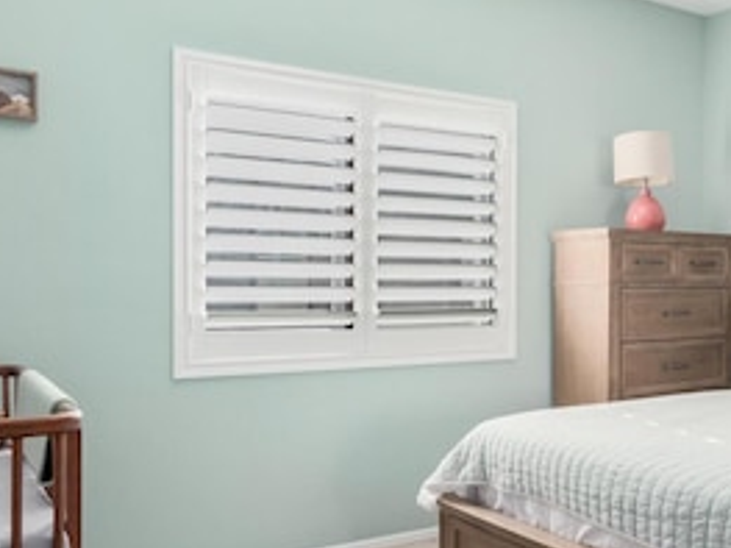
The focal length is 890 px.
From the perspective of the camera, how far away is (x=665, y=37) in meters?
4.74

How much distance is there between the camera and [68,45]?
3452 mm

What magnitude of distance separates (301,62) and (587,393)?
1.95 metres

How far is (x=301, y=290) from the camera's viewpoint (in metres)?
3.81

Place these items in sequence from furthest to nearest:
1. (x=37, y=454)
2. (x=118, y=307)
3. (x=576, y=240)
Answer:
1. (x=576, y=240)
2. (x=118, y=307)
3. (x=37, y=454)

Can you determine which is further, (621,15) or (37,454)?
(621,15)

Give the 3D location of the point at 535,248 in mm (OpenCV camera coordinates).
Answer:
(843, -124, 4337)

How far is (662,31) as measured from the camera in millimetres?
4730

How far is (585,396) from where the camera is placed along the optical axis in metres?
4.13

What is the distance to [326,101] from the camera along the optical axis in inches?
153

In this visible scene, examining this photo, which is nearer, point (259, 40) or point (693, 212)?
point (259, 40)

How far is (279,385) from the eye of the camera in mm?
3799

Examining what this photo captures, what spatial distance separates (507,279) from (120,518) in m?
1.92

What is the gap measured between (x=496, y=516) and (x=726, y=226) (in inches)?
106

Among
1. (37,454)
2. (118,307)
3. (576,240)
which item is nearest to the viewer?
(37,454)

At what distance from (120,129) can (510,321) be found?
1880mm

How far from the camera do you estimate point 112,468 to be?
351 cm

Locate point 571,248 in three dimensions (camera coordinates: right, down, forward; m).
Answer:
(1.00, -0.12, 4.22)

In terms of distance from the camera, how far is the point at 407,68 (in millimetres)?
4045

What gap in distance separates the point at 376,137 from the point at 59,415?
2273mm

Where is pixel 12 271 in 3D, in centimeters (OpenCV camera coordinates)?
(-115, -1, 337)

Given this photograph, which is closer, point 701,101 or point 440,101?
point 440,101

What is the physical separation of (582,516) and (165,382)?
180 cm
